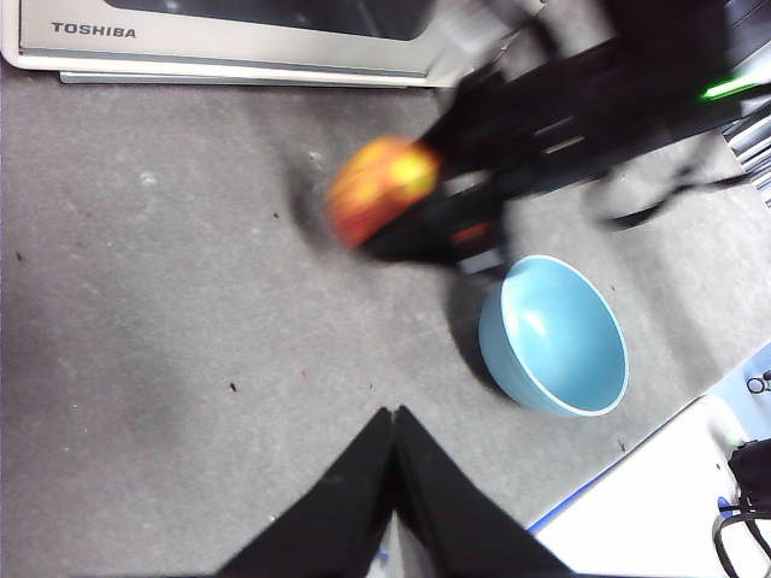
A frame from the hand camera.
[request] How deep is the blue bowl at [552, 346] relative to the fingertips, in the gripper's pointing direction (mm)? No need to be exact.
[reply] 303 millimeters
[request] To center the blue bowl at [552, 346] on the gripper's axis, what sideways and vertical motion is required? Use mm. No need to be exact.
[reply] right 129 millimeters; down 132 millimeters
